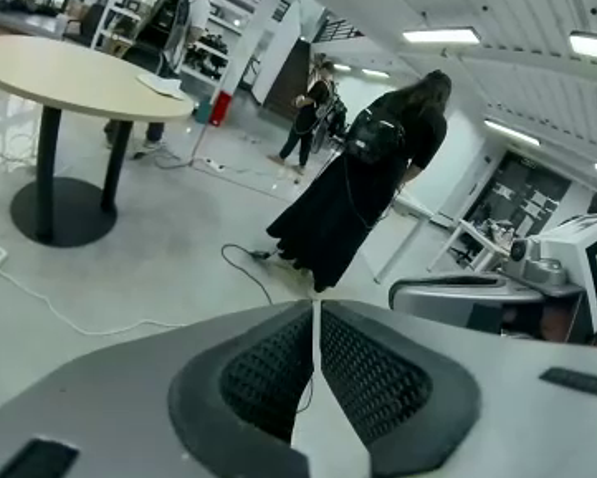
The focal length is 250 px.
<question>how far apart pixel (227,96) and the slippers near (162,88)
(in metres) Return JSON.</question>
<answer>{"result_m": 2.76}</answer>
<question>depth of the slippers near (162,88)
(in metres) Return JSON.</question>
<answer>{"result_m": 0.94}</answer>
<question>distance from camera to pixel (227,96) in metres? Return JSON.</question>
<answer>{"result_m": 3.27}</answer>
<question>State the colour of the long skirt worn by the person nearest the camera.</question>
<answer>Black</answer>
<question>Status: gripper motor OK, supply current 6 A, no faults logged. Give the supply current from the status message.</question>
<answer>The supply current is 6 A.</answer>
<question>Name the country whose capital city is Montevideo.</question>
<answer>Uruguay</answer>
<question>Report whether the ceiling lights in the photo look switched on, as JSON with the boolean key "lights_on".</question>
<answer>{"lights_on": true}</answer>
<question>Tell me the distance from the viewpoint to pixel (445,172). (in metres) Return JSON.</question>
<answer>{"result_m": 4.70}</answer>
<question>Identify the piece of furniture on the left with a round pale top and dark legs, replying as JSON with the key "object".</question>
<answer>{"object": "table"}</answer>
